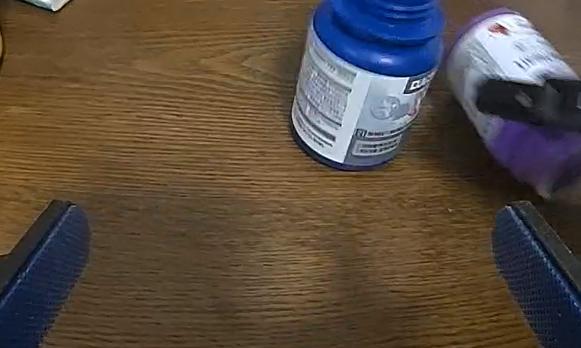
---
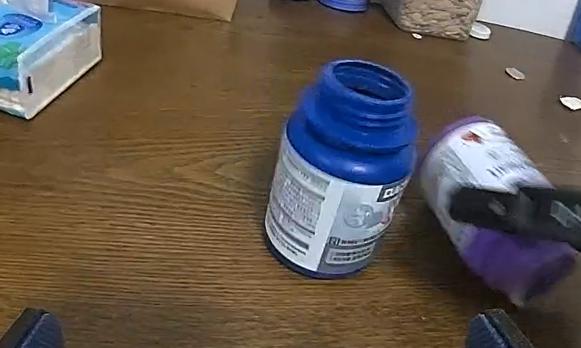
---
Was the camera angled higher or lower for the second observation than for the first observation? higher
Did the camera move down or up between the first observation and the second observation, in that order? up
